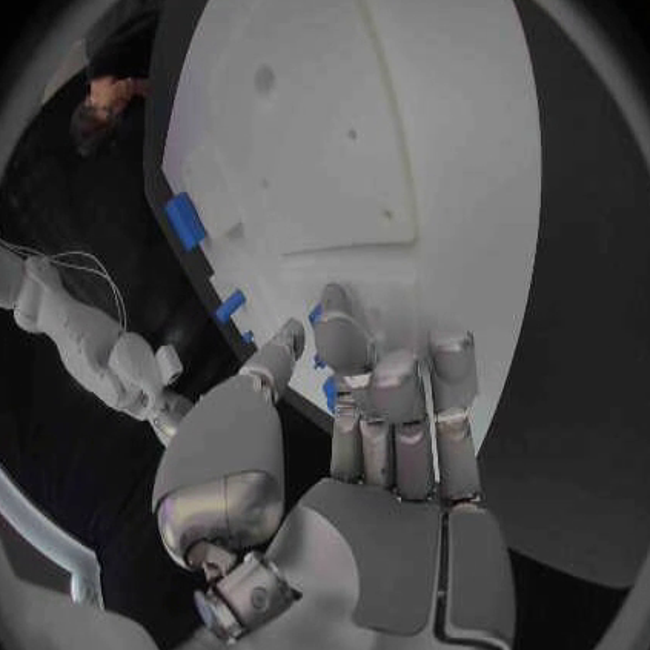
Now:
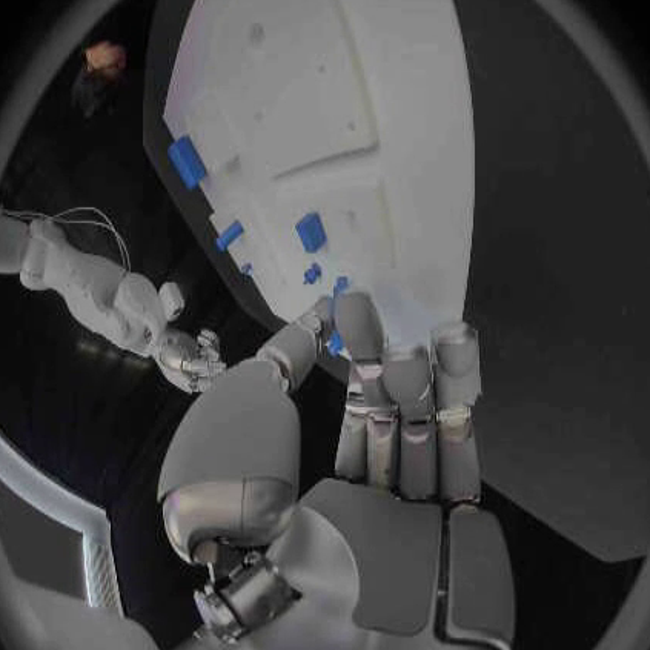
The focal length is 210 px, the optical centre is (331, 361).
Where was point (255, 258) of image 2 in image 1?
[259, 329]
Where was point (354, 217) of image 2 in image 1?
[379, 313]
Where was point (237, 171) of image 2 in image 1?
[240, 239]
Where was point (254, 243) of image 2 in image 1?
[258, 315]
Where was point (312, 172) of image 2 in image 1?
[329, 256]
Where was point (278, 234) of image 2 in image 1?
[286, 311]
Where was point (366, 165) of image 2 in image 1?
[397, 257]
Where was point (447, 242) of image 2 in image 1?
[484, 345]
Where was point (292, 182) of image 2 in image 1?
[304, 262]
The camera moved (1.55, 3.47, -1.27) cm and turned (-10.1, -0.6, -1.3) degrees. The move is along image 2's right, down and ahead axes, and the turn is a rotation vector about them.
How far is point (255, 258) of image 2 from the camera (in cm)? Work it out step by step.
In image 1: (259, 329)
Lens distortion: too large to triangulate
Estimated depth ≈ 28.1 cm
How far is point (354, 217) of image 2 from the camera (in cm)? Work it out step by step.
In image 1: (379, 313)
Lens distortion: too large to triangulate
Estimated depth ≈ 12.9 cm
